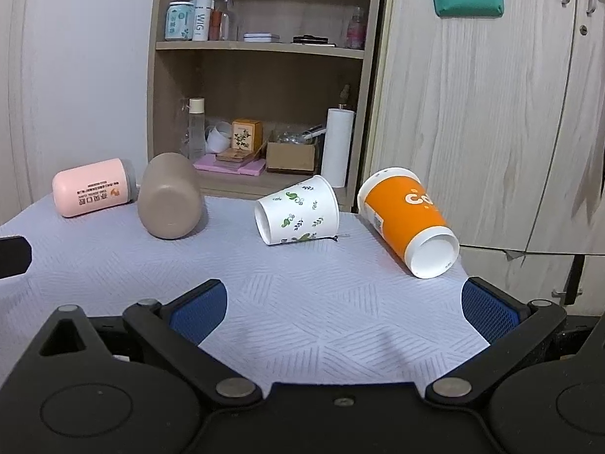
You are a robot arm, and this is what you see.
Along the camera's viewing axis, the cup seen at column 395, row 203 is 16.2 in out.
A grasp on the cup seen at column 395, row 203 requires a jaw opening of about 2.6 in.
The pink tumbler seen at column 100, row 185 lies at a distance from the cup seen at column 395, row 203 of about 14.3 in.
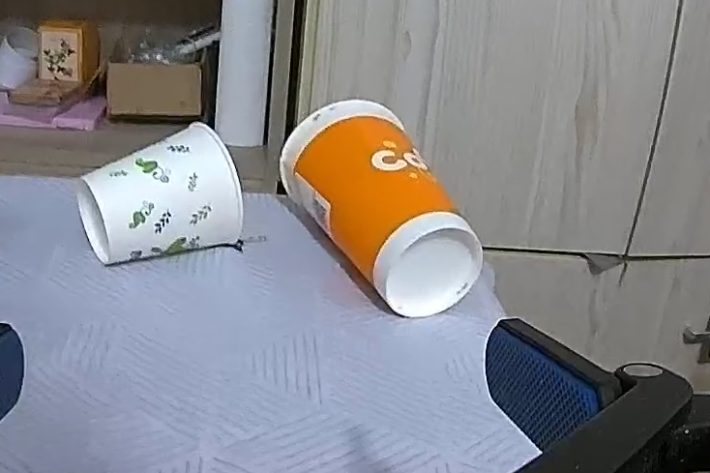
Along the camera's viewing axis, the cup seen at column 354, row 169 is 16.1 in out.
